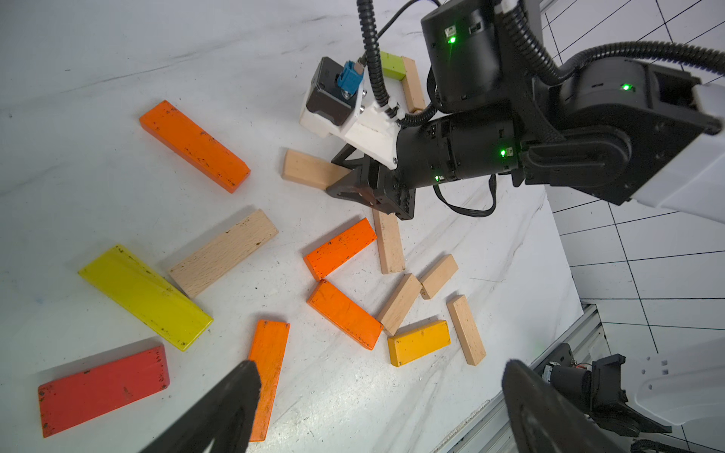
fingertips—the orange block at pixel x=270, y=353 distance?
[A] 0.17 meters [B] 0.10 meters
[A]
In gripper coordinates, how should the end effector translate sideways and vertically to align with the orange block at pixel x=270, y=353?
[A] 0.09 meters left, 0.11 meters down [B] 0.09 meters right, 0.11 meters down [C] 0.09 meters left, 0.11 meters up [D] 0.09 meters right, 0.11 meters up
[A]
